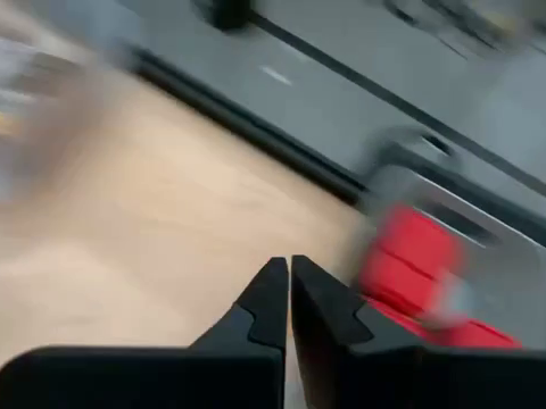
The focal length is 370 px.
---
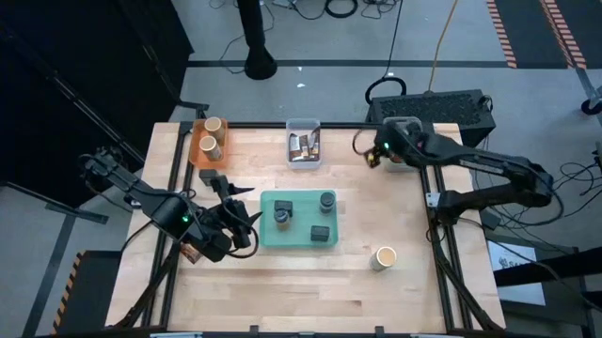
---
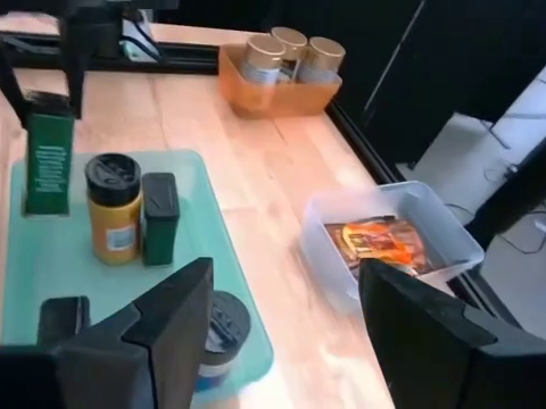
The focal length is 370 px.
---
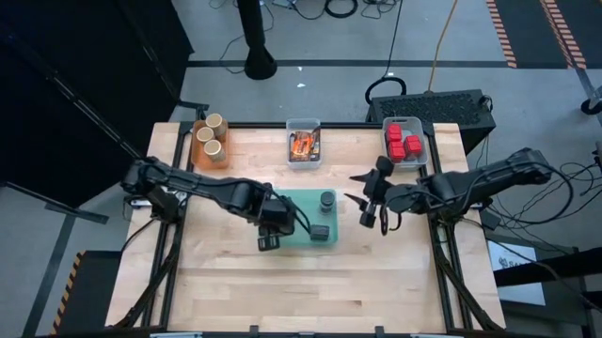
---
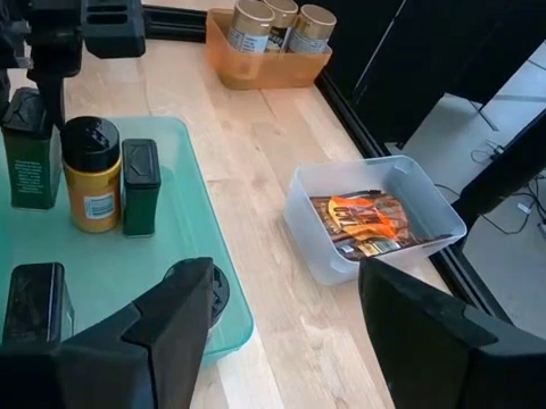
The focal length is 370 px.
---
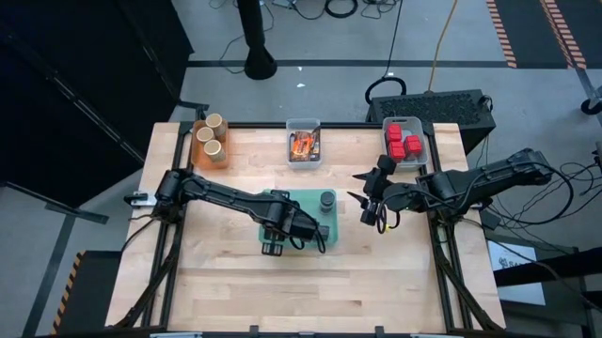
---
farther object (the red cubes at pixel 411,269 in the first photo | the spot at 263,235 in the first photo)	the spot at 263,235 in the first photo
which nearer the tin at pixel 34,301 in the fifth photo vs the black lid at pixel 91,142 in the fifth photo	the tin
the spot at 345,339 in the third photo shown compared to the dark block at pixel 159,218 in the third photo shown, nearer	the dark block at pixel 159,218 in the third photo shown
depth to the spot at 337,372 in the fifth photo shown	0.347 m
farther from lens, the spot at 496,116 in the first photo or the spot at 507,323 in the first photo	the spot at 496,116 in the first photo
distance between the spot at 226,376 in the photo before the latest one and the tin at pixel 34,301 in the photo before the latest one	0.167 m
